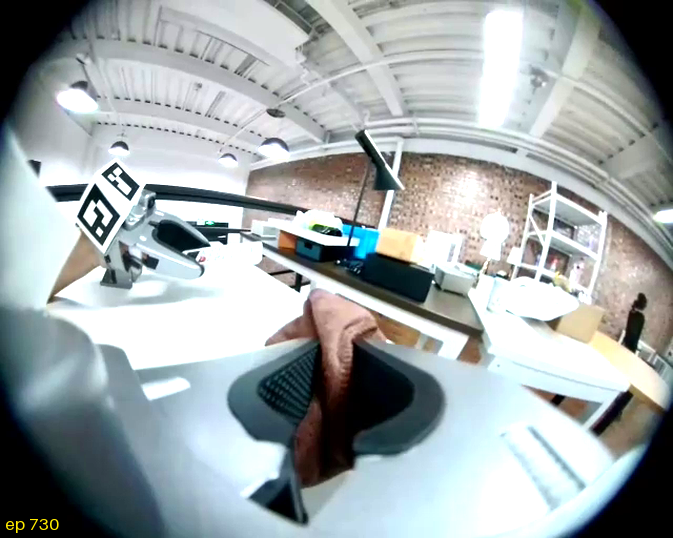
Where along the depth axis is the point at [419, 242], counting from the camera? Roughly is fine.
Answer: 0.5 metres
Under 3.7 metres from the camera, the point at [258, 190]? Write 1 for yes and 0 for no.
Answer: 0
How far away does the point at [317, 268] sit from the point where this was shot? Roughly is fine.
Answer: 0.5 metres
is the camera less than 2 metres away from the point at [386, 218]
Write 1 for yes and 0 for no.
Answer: 0
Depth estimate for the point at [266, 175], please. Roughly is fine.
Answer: 4.6 metres
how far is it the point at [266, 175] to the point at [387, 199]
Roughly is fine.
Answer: 4.3 metres
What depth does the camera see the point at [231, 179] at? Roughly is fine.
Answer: 4.7 metres
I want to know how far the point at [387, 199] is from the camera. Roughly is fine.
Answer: 2.4 metres
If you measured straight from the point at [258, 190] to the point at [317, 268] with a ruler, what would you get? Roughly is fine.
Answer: 5.7 metres
